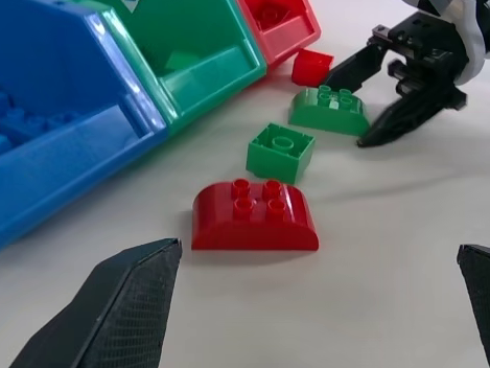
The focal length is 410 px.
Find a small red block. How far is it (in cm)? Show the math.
Location: (311, 68)
Edge pixels: (293, 65), (327, 73)
Span in the image = √((327 − 293)² + (73 − 65)²) = 35 px
True span ≈ 2.9 cm
Depth = focal length × true span / span in the image = 410 × 2.9 / 35 = 34.0 cm
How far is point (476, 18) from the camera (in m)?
0.291
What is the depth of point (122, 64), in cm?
20.8
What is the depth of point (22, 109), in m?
0.234
